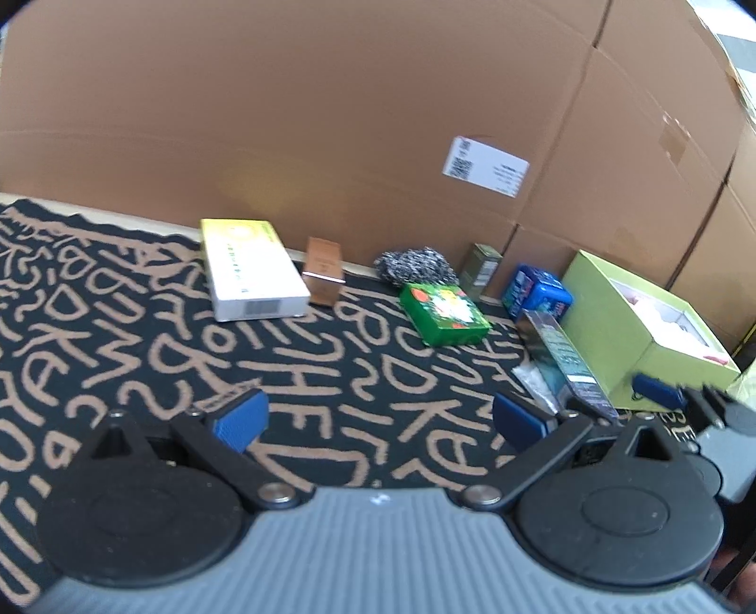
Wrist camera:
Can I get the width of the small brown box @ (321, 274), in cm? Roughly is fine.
3cm
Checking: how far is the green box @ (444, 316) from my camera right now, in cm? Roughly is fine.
29cm
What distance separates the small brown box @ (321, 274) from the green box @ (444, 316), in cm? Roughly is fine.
10cm
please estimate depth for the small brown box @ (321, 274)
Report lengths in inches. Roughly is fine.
10in
